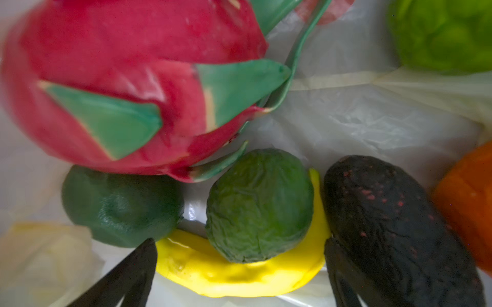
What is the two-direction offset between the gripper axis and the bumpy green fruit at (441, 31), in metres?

0.089m right, then 0.096m up

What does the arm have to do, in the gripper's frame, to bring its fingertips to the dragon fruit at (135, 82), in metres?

0.033m left, then 0.080m up, then 0.002m back

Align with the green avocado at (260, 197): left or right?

right

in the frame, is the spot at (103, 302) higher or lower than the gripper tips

lower

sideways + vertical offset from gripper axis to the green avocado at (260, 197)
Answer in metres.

0.012m right, then 0.025m up

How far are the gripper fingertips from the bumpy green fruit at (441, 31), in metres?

0.134m

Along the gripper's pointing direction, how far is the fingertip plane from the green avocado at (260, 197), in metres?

0.009m

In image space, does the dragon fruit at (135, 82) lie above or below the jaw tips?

above

